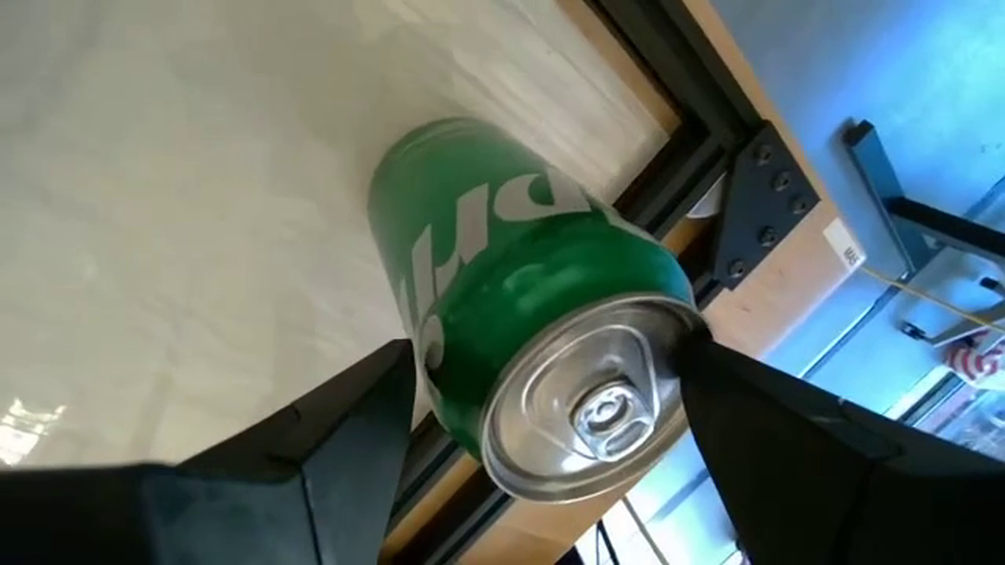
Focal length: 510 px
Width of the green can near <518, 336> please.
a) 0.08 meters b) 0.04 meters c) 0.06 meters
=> c) 0.06 meters
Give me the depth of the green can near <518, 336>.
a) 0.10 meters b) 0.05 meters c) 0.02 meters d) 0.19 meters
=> a) 0.10 meters
